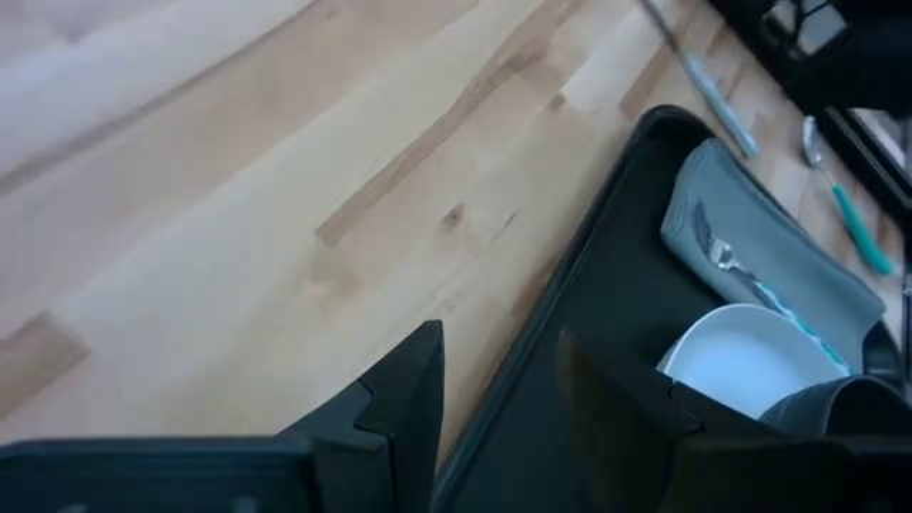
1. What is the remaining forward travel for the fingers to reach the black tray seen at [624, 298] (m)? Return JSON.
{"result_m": 0.190}
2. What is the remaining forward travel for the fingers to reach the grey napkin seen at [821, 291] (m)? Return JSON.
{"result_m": 0.283}
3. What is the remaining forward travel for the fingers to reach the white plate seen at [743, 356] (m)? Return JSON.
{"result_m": 0.202}
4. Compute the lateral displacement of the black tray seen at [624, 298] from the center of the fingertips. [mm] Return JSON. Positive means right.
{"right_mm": 102}
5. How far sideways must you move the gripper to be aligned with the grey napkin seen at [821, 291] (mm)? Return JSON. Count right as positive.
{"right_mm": 316}
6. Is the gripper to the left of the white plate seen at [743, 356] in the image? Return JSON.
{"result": true}
